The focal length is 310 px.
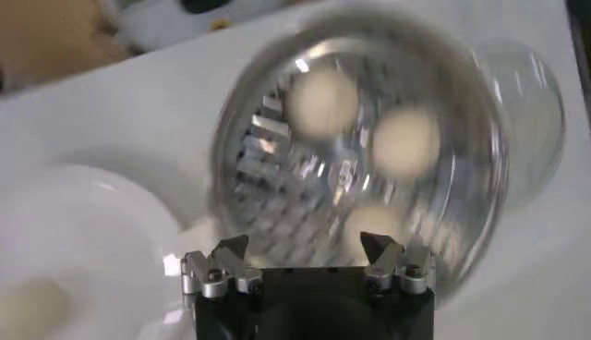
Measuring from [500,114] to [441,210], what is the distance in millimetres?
126

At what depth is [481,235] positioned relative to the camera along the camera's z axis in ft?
1.026

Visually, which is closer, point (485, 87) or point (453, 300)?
point (485, 87)

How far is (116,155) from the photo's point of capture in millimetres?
436

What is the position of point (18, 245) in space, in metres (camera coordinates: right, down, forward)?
(-0.380, 0.095, 0.411)

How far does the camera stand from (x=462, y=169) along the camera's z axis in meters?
0.357

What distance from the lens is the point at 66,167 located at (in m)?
0.400

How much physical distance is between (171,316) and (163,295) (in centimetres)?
3.3

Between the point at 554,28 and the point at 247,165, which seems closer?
the point at 247,165

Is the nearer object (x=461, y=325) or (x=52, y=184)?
(x=52, y=184)

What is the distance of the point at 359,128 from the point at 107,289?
0.423 m

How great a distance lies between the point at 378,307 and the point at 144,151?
41.3 cm

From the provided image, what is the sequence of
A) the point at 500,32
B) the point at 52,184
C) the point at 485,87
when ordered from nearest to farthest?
the point at 485,87 < the point at 52,184 < the point at 500,32

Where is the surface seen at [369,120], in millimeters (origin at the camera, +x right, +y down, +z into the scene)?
(84, -63, 352)

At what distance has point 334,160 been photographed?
0.349 m

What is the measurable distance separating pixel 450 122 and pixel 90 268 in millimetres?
520

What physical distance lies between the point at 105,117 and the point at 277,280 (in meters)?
0.403

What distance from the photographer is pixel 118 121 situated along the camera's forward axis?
43.4cm

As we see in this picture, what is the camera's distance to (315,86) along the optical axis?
0.320 meters

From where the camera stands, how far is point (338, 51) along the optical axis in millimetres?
318

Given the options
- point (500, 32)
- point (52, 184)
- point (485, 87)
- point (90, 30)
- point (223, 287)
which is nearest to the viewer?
point (223, 287)

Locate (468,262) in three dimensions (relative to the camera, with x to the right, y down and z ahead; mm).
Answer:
(174, 89, 308)

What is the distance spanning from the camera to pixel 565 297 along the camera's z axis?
640 millimetres
